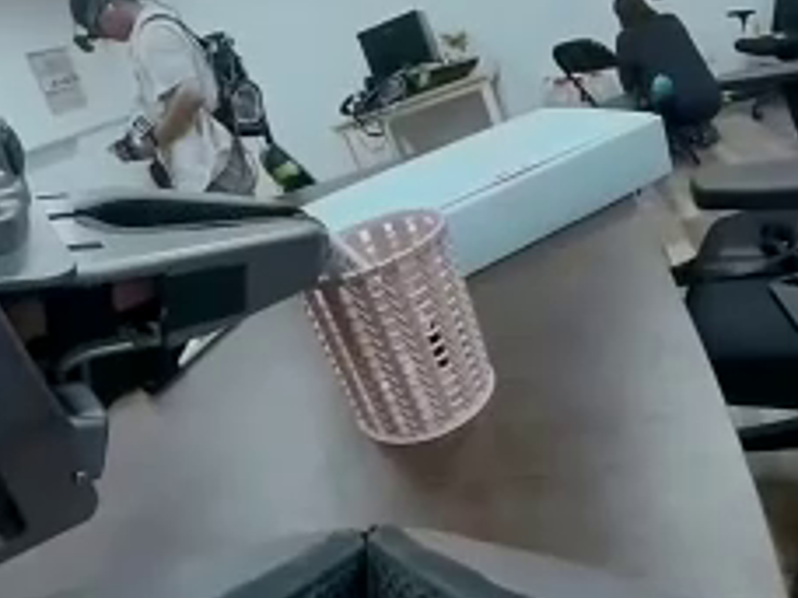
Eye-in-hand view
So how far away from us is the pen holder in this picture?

about 23.7 cm

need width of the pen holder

about 7.3 cm

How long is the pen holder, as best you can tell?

about 12.6 cm

